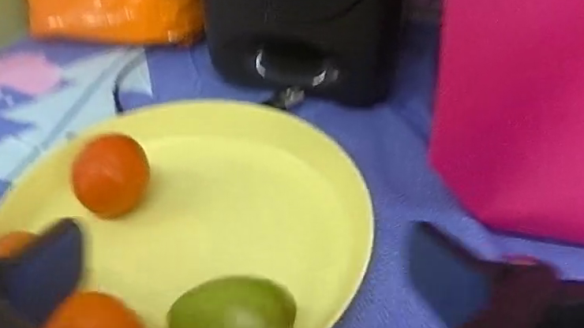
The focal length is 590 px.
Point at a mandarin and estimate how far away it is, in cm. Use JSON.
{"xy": [111, 174], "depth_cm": 28.1}
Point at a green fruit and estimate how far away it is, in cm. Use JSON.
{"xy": [233, 324], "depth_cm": 19.2}
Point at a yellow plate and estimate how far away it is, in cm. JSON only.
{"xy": [308, 178], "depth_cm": 29.4}
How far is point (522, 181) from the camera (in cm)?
23.6
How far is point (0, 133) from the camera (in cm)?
36.1
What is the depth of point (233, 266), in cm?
25.7
